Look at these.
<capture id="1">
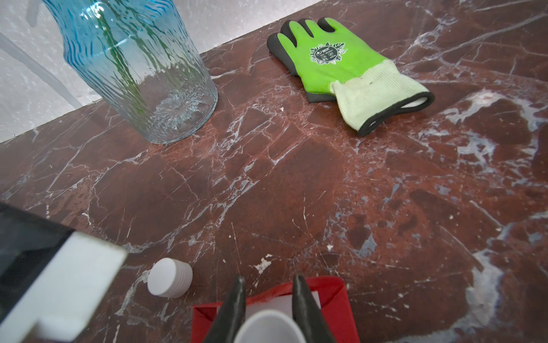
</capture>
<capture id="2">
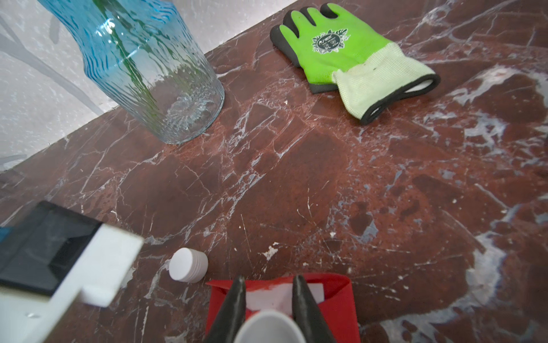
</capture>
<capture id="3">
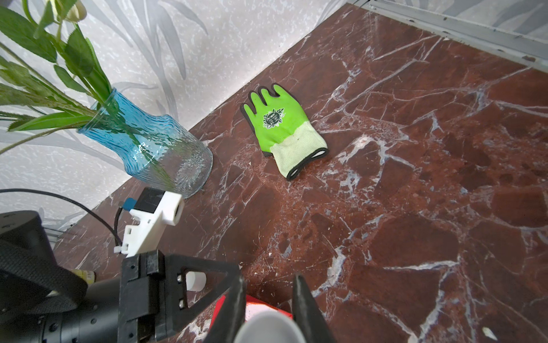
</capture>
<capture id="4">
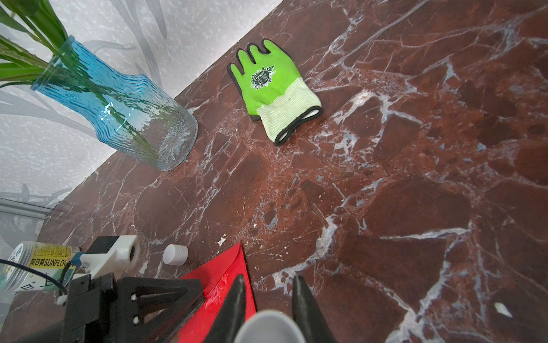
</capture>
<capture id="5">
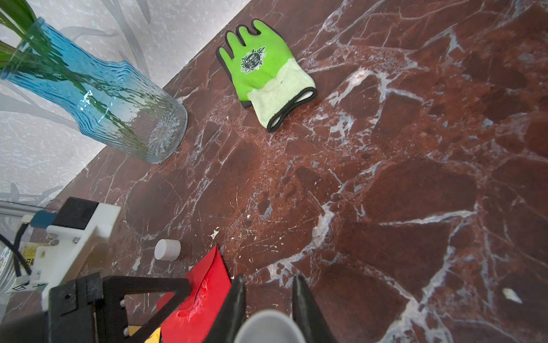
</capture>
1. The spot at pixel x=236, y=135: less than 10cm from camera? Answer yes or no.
no
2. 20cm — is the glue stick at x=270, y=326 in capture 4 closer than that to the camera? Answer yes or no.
yes
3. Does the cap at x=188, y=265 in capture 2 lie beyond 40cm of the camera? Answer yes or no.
no
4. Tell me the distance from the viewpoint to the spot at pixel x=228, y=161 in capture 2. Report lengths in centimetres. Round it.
23cm
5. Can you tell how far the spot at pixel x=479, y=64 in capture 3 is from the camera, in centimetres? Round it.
24cm
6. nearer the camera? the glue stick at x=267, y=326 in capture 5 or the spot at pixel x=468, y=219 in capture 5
the glue stick at x=267, y=326 in capture 5
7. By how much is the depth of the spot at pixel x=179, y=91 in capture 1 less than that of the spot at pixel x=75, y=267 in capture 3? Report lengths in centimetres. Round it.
29cm
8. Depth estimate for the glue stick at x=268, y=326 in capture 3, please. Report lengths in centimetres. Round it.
6cm
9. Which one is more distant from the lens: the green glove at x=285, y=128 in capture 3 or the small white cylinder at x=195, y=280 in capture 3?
the green glove
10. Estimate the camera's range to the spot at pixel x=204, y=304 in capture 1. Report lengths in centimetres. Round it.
14cm
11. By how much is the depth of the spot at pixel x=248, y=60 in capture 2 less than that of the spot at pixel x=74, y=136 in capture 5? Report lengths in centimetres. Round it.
21cm
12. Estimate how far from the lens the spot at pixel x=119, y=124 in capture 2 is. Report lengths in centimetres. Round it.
38cm
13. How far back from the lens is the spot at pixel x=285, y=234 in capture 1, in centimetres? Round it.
16cm
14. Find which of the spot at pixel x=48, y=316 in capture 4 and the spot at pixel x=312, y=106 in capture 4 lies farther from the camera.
the spot at pixel x=48, y=316 in capture 4
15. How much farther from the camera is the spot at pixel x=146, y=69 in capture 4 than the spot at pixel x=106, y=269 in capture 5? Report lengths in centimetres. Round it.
14cm
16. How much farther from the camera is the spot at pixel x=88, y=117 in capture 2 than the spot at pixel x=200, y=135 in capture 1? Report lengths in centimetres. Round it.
22cm
